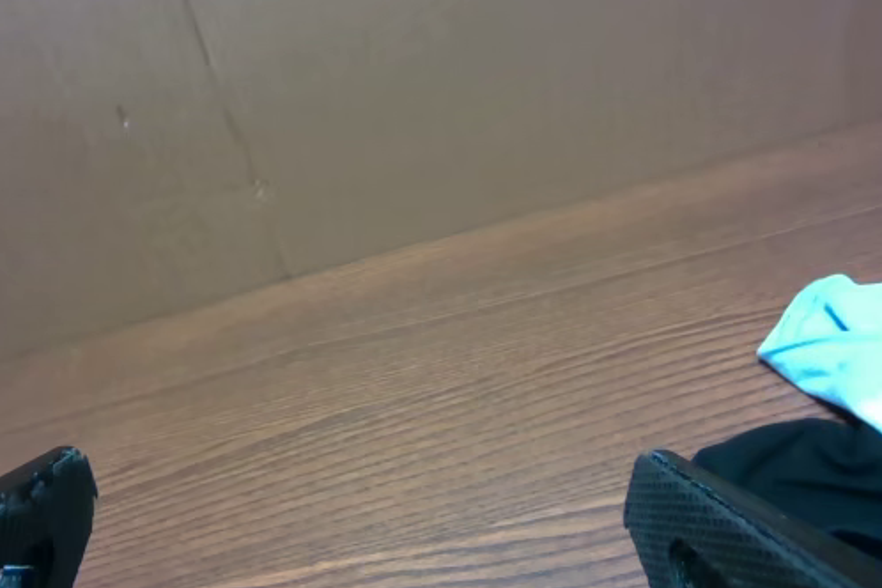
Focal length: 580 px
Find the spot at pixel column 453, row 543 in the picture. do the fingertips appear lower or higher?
Higher
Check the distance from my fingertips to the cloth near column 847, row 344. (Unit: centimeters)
32.7 centimeters
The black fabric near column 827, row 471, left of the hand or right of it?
Right
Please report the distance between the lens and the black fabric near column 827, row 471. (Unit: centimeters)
25.6 centimeters
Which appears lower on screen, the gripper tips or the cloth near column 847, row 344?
The gripper tips
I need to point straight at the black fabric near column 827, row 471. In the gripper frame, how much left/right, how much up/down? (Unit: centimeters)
Right by 21.0 centimeters; down by 11.8 centimeters
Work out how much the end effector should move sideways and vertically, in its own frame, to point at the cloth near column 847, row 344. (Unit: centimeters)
Right by 25.5 centimeters; down by 8.9 centimeters
